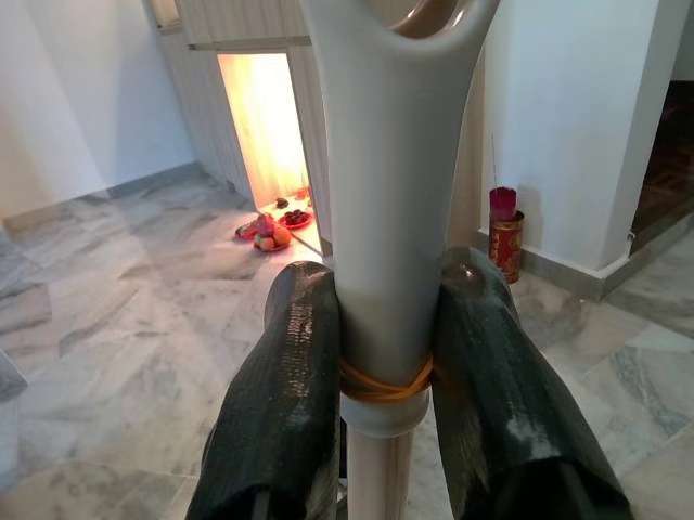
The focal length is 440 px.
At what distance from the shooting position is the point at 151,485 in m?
0.96

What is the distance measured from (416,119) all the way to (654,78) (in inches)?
46.85

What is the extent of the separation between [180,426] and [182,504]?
203 mm

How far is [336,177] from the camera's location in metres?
0.07

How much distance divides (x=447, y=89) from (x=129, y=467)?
3.890ft

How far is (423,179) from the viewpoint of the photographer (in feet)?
0.22

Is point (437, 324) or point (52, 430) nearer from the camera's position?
point (437, 324)

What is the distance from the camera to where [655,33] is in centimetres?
92.5

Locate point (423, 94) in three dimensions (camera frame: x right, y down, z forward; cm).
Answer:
(1.0, -2.3, 6.1)

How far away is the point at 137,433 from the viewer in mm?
1079

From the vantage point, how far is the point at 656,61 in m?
0.96

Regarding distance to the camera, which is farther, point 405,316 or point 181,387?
point 181,387

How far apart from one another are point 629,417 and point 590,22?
891 millimetres

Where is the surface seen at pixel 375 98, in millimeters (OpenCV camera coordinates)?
(3, -23, 62)

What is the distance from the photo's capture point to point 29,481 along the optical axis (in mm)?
1006

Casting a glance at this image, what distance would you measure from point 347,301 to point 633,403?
114.8cm

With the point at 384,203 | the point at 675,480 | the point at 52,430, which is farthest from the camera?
the point at 52,430

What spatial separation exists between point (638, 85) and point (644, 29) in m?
0.11

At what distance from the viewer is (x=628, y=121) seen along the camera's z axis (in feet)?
3.37

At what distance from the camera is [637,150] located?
1.08 m

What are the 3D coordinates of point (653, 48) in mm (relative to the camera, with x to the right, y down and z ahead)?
(635, -450, 940)

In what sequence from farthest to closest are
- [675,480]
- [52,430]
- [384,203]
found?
1. [52,430]
2. [675,480]
3. [384,203]

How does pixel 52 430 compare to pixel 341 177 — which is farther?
pixel 52 430
